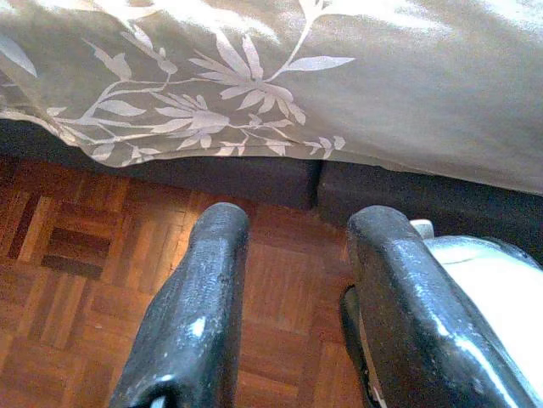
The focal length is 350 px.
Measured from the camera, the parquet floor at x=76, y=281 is sixty-six centimetres away.
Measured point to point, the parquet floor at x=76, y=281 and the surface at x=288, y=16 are sixty-six centimetres apart.
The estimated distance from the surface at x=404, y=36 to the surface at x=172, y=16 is fourteen centimetres.
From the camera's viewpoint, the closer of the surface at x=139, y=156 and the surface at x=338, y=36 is the surface at x=338, y=36.
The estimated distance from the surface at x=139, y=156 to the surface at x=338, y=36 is twenty-five centimetres.
